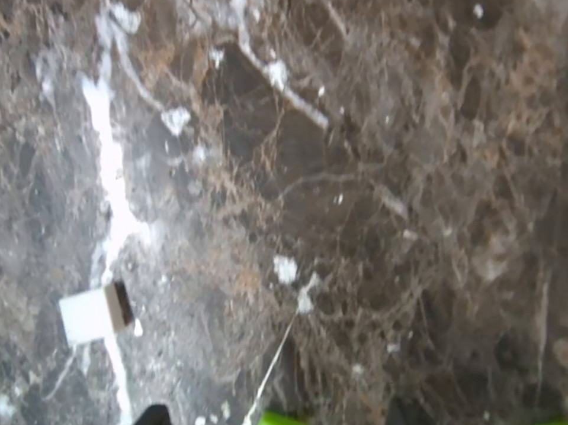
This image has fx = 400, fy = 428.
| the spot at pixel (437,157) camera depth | 13.6 cm. |
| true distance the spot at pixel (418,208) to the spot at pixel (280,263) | 5.1 cm. |
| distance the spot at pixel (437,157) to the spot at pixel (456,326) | 5.4 cm. |
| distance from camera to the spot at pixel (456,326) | 13.8 cm. |
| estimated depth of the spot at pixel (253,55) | 13.9 cm. |
